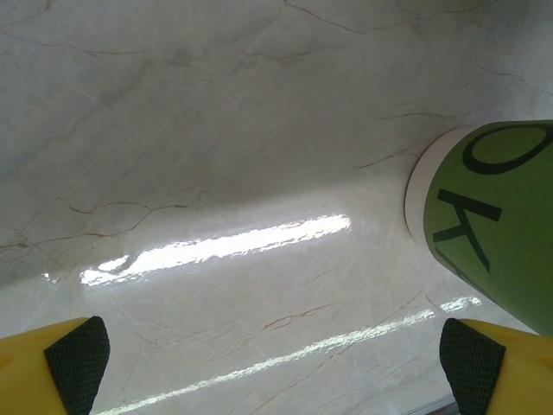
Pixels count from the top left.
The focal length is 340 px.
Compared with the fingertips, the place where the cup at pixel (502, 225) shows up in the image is higher.
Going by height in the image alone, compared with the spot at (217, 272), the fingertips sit lower.
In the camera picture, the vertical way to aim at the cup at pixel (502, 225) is up.
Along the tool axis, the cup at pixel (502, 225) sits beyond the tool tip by 2.3 centimetres.
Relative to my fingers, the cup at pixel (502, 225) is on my right.
